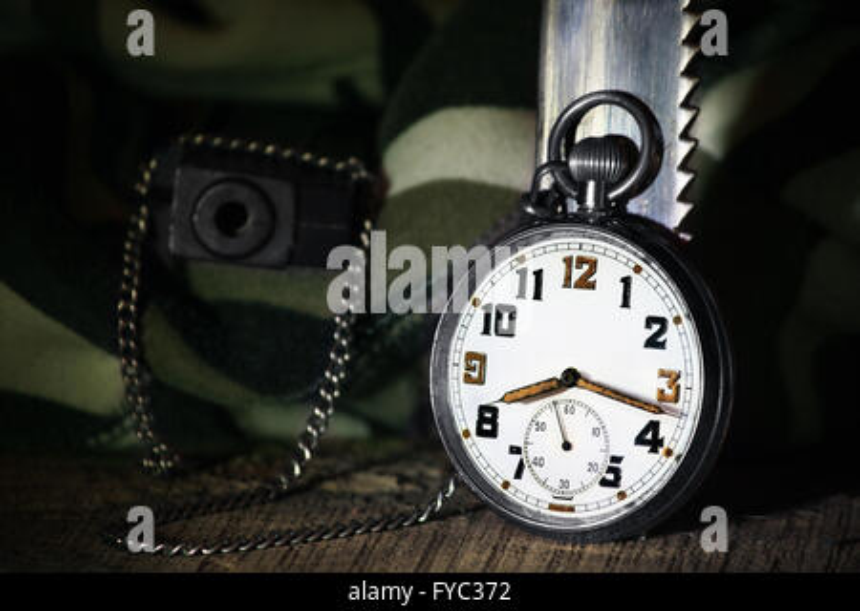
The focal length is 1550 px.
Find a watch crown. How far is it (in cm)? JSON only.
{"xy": [601, 167], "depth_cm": 24.9}
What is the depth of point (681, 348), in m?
0.244
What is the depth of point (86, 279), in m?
0.287
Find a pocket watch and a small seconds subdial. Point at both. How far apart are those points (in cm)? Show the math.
Pocket watch: at (583, 352), depth ≈ 24.9 cm
Small seconds subdial: at (566, 447), depth ≈ 25.0 cm
Offset in the image plane ≈ 1.6 cm
Depth offset = 25.0 - 24.9 = 0.1 cm
Total distance = √(offset in the image plane² + depth offset²) = √(1.6² + 0.1²) = 1.6 cm
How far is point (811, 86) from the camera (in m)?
0.288
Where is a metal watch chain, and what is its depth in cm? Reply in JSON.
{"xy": [316, 409], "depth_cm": 28.5}
